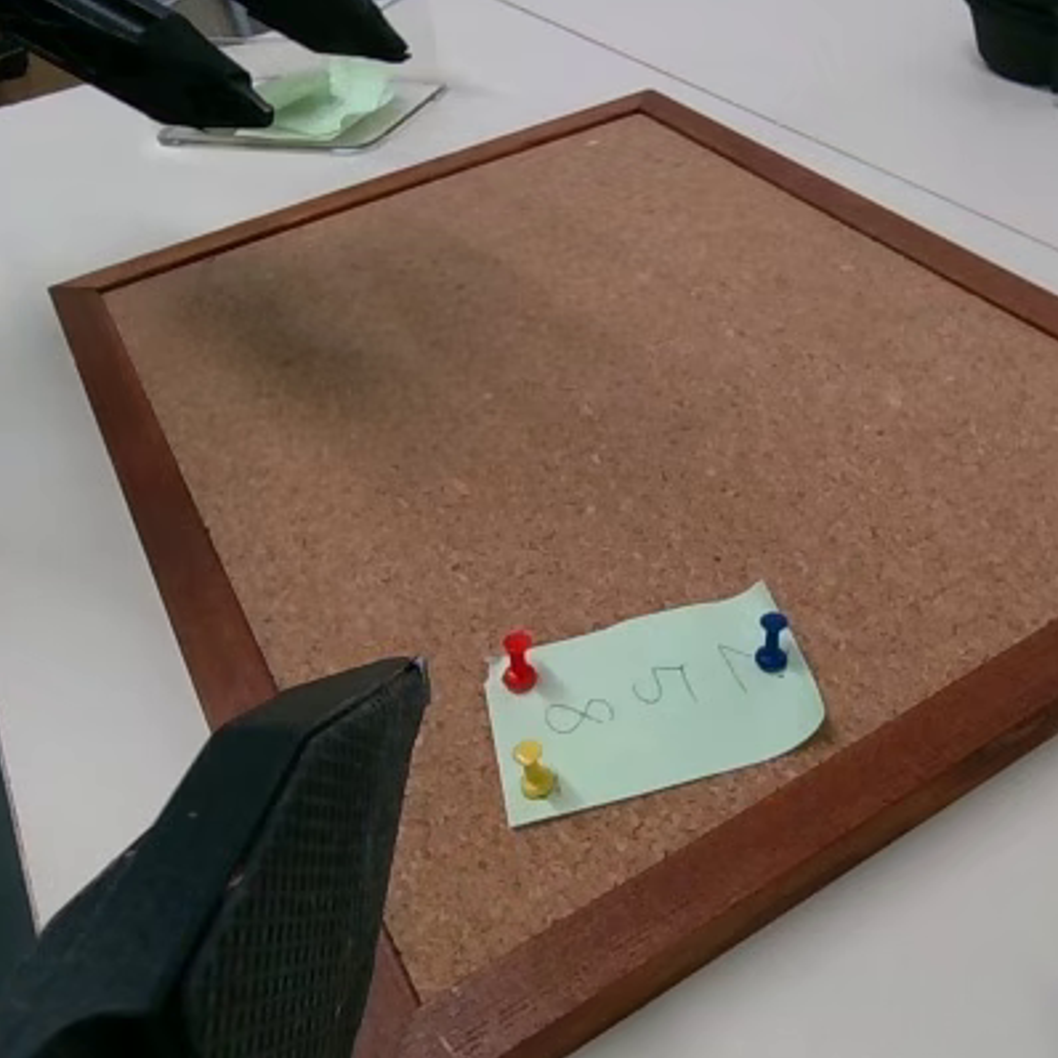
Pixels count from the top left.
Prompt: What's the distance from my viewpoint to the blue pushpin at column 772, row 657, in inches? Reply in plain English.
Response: The camera is separated from the blue pushpin at column 772, row 657 by 9.7 in.

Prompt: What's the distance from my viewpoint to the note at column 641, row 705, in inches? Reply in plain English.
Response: The camera is separated from the note at column 641, row 705 by 9.6 in.

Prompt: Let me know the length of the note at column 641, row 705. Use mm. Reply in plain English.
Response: A ruler laid along the note at column 641, row 705 would read about 74 mm.

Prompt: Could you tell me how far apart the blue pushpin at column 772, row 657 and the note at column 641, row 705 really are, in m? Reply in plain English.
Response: The 3D distance between the blue pushpin at column 772, row 657 and the note at column 641, row 705 comes to 0.033 m.

